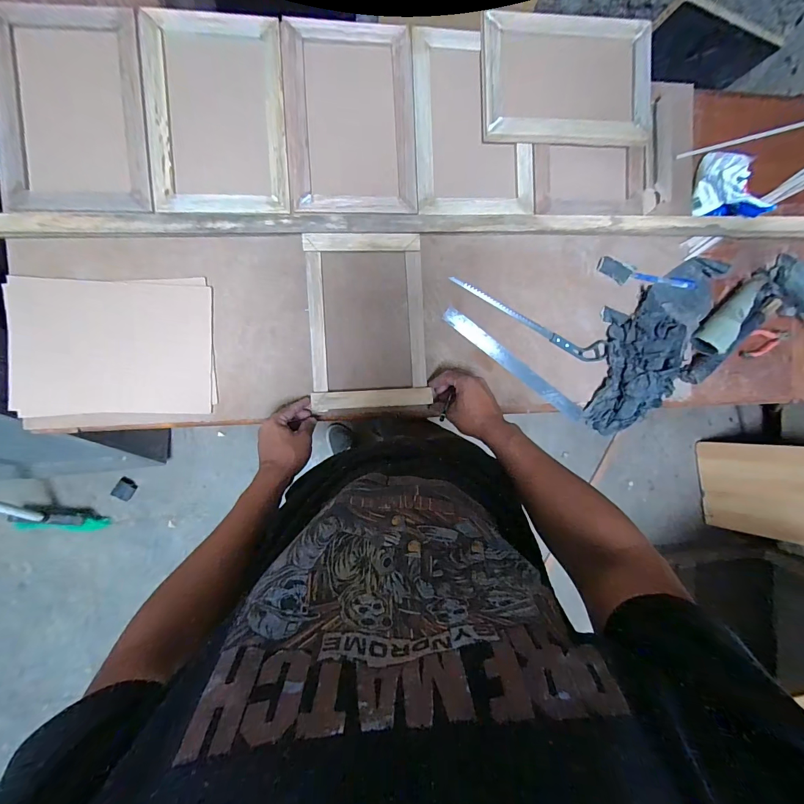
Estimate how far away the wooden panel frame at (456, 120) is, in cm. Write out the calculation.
Endpoints: (467, 30), (474, 214)
True span ≈ 31.2 cm
Span in the image = √((474 − 467)² + (214 − 30)²) = 184 px
Focal length ≈ 370 px
Depth = focal length × true span ÷ span in the image = 370 × 31.2 ÷ 184 = 62.7 cm
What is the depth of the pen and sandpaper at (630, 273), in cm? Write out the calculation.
Endpoints: (598, 262), (693, 288)
True span ≈ 18.5 cm
Span in the image = √((693 − 598)² + (288 − 262)²) = 98 px
Depth = focal length × true span ÷ span in the image = 370 × 18.5 ÷ 98 = 69.8 cm
